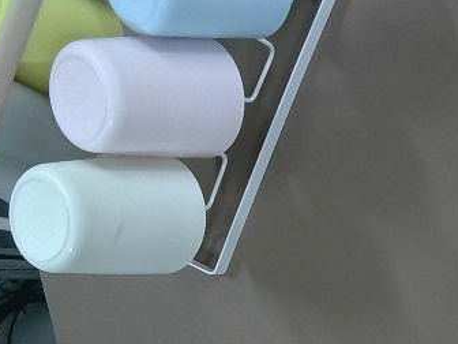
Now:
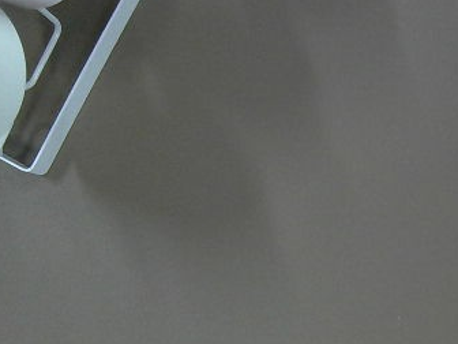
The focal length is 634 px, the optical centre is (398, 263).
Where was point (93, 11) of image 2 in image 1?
[249, 142]
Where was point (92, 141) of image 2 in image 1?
[256, 244]
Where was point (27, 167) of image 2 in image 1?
[212, 269]
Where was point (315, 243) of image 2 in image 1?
[437, 313]
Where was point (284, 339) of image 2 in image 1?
out of view
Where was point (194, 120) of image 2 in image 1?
[332, 219]
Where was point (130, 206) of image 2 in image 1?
[288, 294]
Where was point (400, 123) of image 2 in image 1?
out of view
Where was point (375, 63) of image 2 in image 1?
out of view
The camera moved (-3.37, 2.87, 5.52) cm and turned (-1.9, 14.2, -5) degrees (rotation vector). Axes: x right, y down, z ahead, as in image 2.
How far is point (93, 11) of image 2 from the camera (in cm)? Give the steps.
Match in image 1: (249, 142)
Lens distortion: small
With the camera's turn undone = (249, 142) rotated by (1.9, -14.2, 5) degrees = (81, 86)
Shift in y = 86 - 11 = 75 px
Pixels from centre = 86 - 263 = -177 px
Depth = (focal length × move down - pixels from centre × move ahead) / shift = (634 × 2.87 - (-177) × 5.52) / 75 = (1819.58 - (-977.04)) / 75 = 2796.62 / 75 = 37.3 cm
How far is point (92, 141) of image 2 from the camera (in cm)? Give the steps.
Match in image 1: (256, 244)
Lens distortion: small
With the camera's turn undone = (256, 244) rotated by (1.9, -14.2, 5) degrees = (81, 199)
Shift in y = 199 - 141 = 58 px
Pixels from centre = 199 - 263 = -64 px
Depth = (focal length × move down - pixels from centre × move ahead) / shift = (634 × 2.87 - (-64) × 5.52) / 58 = (1819.58 - (-353.28)) / 58 = 2172.86 / 58 = 37.5 cm
